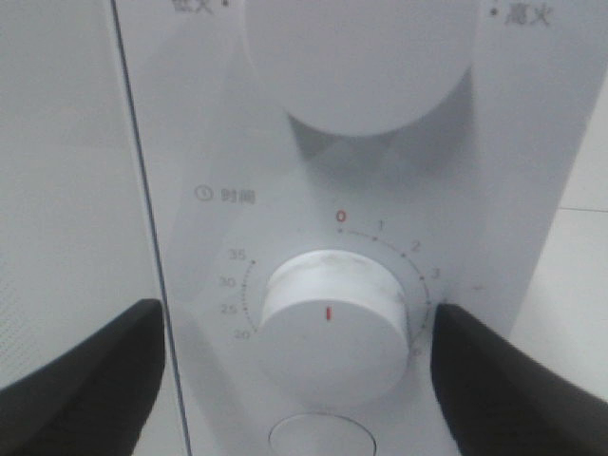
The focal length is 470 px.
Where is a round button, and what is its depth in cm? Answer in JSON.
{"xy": [323, 439], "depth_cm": 15.3}
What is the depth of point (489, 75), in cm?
8.6
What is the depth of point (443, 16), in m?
0.068
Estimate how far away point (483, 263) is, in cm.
11.0
